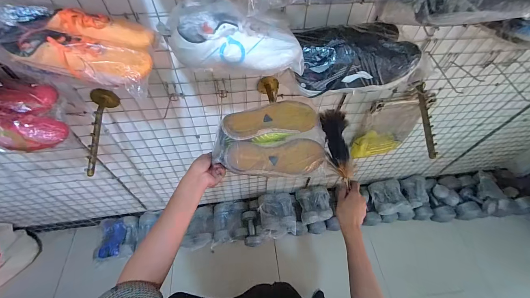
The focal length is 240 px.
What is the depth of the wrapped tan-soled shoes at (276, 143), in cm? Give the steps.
Endpoints: (215, 140), (325, 140)
Actual span ~ 27.8 cm
Apparent span = 325 - 215 = 110 px
Depth = focal length * actual span / apparent span = 240 * 27.8 / 110 = 60.7 cm
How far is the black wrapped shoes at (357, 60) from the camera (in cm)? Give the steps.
Endpoints: (294, 73), (422, 56)
Actual span ~ 30.2 cm
Apparent span = sqrt((422 - 294)**2 + (73 - 56)**2) = 129 px
Depth = focal length * actual span / apparent span = 240 * 30.2 / 129 = 56.2 cm
